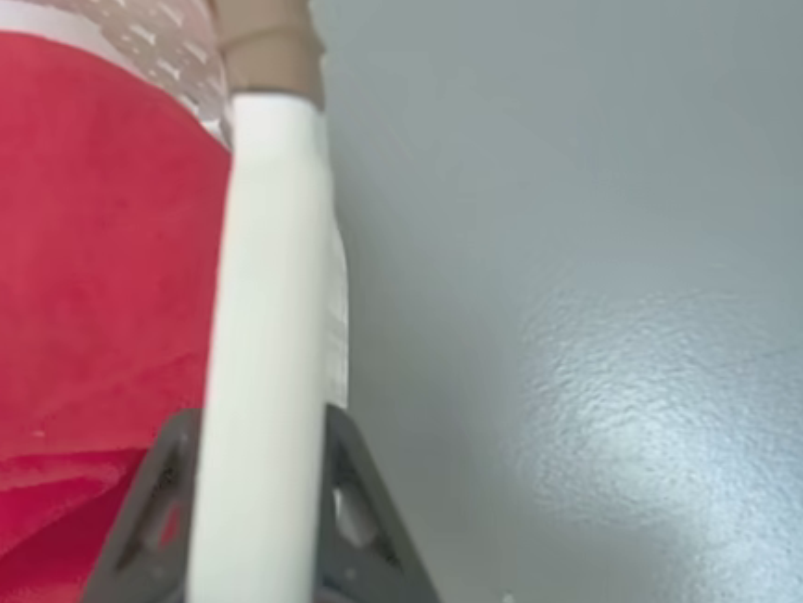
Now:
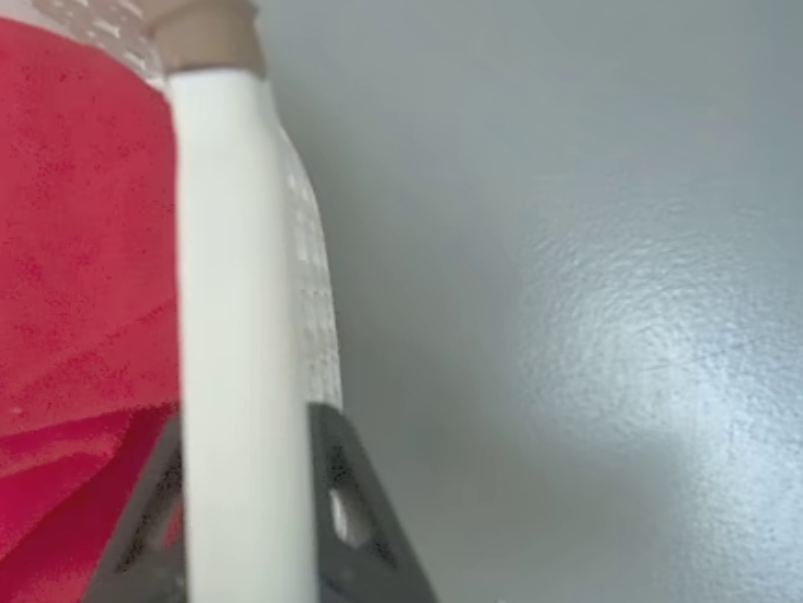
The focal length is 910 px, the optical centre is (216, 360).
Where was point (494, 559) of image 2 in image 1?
out of view
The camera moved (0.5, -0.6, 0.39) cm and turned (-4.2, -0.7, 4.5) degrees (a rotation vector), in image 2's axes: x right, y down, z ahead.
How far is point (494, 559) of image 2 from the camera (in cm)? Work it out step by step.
Same point in image 1: out of view, so can't triangulate
Depth by eye ≈ 22.3 cm
